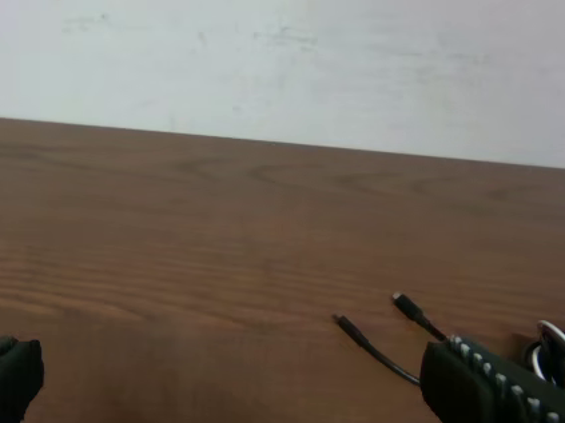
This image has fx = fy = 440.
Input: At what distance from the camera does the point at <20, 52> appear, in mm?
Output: 514
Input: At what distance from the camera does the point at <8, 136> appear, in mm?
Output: 513
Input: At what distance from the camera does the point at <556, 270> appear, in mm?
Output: 453
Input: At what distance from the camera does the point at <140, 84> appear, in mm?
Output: 548
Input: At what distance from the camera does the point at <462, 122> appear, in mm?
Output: 621
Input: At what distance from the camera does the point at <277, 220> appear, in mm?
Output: 448
